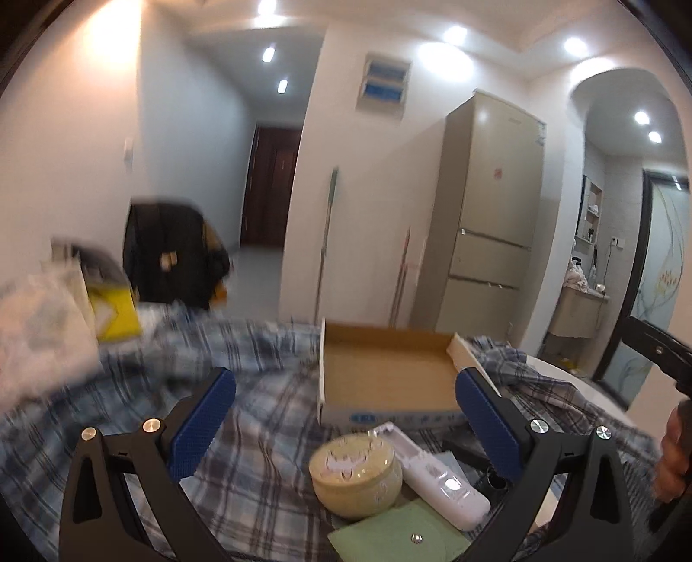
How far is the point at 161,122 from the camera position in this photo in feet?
4.746

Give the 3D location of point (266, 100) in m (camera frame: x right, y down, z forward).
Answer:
(-1.225, -2.945, 3.188)

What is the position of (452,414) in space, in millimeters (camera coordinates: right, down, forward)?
(129, 148, 277)

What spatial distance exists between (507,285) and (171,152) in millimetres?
2813

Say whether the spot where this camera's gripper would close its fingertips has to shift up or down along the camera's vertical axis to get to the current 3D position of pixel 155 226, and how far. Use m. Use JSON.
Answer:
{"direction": "up", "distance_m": 0.379}

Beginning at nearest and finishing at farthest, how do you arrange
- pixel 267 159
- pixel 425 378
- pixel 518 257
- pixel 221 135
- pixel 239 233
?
1. pixel 425 378
2. pixel 518 257
3. pixel 221 135
4. pixel 267 159
5. pixel 239 233

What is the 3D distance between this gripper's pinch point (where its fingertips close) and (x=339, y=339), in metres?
0.307

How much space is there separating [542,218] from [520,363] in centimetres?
160.2

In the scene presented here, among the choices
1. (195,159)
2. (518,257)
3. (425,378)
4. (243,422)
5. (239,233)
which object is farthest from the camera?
(239,233)

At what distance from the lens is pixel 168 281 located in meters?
1.194

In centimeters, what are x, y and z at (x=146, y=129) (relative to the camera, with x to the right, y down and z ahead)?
(-151.3, -123.1, 129.9)

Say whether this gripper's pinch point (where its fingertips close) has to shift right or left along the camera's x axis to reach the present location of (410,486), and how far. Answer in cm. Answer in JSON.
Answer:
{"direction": "right", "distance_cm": 5.7}

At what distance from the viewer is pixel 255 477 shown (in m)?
0.188

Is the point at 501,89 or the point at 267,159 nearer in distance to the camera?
the point at 501,89

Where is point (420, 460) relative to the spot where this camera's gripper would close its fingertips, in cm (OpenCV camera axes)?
(6.8, 11.9, 7.0)

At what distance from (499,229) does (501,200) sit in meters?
0.163

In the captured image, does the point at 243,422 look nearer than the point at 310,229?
Yes

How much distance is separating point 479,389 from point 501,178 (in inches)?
57.76

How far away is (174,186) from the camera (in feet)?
6.484

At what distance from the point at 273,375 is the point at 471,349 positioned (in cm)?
40.3

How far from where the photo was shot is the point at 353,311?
1.874 m

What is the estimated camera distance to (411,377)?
15.04 inches

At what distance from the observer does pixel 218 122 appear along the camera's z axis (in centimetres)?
242.7

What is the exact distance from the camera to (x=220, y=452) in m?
0.200

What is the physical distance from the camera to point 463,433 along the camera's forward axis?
278 millimetres

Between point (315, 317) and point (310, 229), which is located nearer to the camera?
point (310, 229)

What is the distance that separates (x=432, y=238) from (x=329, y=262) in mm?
697
